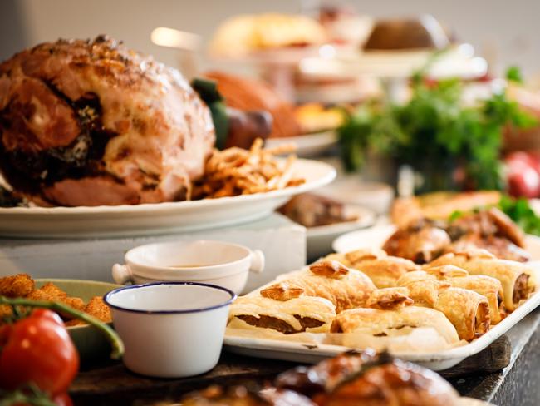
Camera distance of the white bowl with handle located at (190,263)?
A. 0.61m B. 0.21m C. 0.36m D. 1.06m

D

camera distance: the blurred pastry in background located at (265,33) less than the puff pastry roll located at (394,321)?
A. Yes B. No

B

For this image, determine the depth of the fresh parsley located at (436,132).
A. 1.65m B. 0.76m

A

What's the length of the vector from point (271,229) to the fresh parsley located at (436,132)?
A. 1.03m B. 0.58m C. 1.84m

B

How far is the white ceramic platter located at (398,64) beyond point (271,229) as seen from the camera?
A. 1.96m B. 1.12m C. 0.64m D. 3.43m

C

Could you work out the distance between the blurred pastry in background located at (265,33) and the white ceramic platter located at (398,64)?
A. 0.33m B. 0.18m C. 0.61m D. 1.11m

C

